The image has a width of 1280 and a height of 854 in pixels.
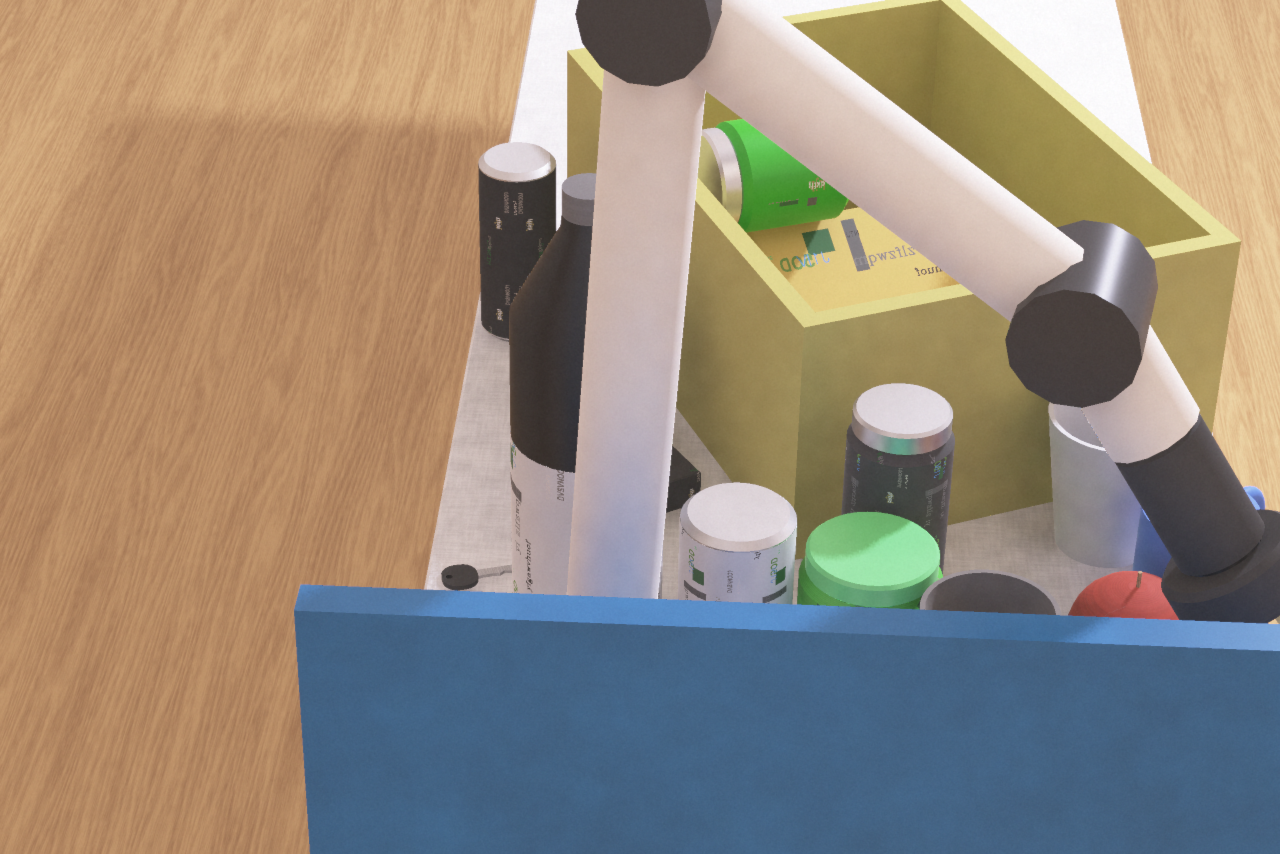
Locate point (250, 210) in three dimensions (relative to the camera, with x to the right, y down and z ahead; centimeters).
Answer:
(-48.4, -26.9, 347.0)

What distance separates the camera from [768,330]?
5.588 ft

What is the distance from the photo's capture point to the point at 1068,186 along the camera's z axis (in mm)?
1913

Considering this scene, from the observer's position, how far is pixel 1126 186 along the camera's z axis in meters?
1.839

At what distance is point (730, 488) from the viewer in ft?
5.224

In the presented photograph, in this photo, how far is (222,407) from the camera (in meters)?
3.093

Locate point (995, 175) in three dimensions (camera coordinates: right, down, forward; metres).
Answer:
(0.256, -0.181, 2.012)

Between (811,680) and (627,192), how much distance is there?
24.0 cm

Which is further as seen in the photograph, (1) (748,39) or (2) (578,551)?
(2) (578,551)

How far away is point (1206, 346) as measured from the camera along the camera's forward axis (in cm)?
178.0

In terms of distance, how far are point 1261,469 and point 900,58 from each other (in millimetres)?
1126

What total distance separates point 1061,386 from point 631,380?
20.8 centimetres

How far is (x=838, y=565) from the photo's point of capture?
5.152 feet

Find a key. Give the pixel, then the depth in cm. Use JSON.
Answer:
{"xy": [469, 575], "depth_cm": 171.9}

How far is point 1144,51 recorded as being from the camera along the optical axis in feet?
12.766

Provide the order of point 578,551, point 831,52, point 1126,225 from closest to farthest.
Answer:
point 578,551 → point 1126,225 → point 831,52

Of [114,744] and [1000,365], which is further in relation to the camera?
[114,744]

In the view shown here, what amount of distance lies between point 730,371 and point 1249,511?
51.7cm
